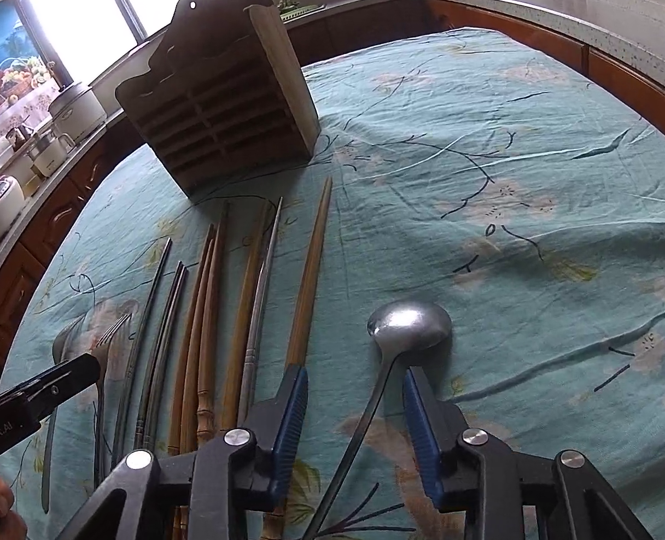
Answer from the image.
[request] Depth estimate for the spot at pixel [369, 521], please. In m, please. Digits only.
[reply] 0.090
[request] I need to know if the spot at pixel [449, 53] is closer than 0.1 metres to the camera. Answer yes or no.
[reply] no
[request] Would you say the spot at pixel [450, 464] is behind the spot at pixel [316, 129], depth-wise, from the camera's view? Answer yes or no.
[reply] no
